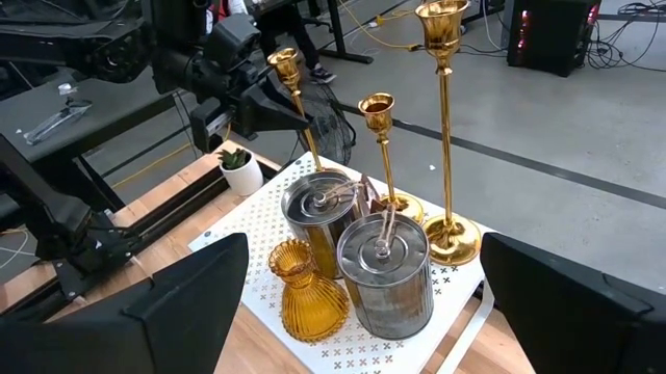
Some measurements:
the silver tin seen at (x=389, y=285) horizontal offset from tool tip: right: 28 mm
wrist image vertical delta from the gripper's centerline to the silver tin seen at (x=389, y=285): down: 100 mm
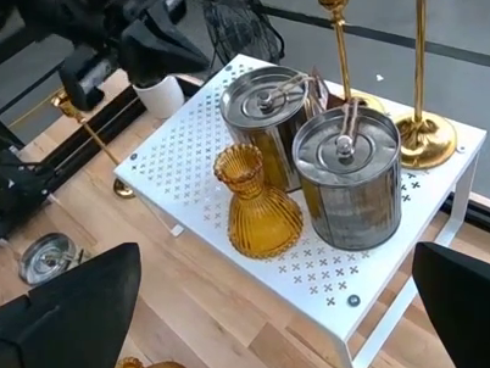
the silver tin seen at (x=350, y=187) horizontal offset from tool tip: right: 57 mm
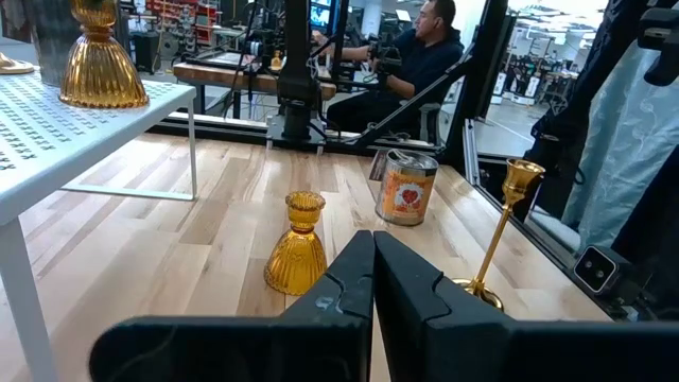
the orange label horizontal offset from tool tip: right: 80 mm
